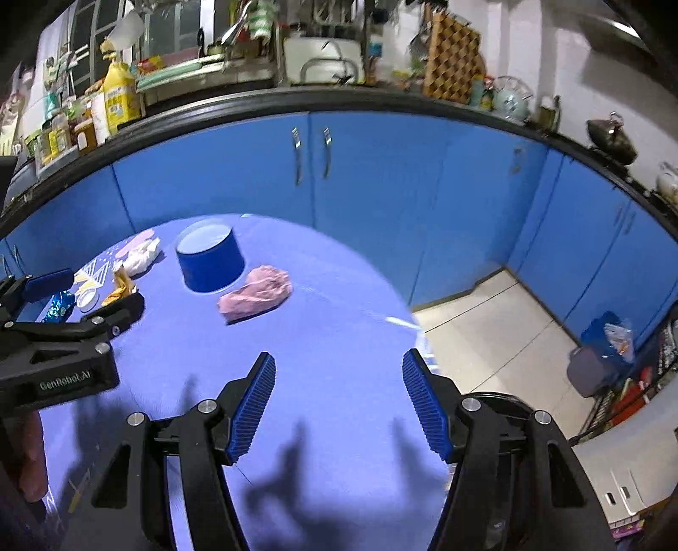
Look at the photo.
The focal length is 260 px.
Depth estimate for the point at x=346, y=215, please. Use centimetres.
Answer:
58.7 cm
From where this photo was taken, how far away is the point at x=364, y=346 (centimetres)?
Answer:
22.2 cm
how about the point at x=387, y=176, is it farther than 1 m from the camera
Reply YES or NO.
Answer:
NO
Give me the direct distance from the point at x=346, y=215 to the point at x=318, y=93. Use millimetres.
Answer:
286 mm
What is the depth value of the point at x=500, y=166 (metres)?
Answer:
0.670 m
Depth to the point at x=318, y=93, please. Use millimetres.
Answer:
385 mm
